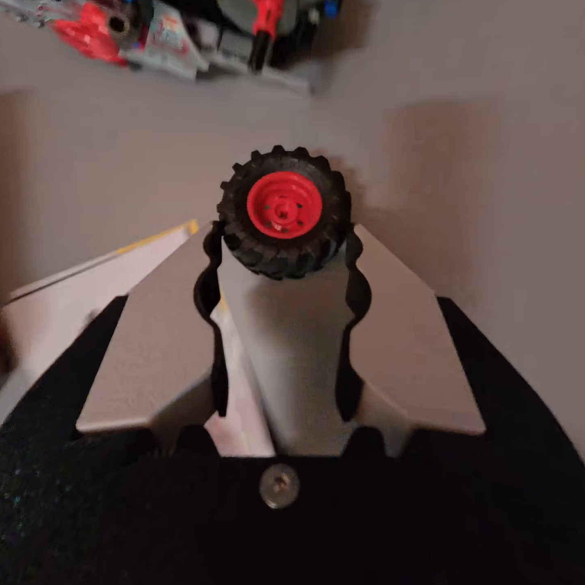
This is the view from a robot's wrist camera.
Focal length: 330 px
<question>Estimate the distance from the camera to the red hub seen at (x=284, y=209).
(a) 9cm
(b) 14cm</question>
<answer>b</answer>
<question>please estimate depth for the white booklet seen at (x=82, y=296)
(a) 46cm
(b) 30cm
(c) 19cm
(d) 12cm</question>
<answer>c</answer>
<question>please estimate depth for the surface at (x=214, y=109)
(a) 17cm
(b) 11cm</question>
<answer>a</answer>
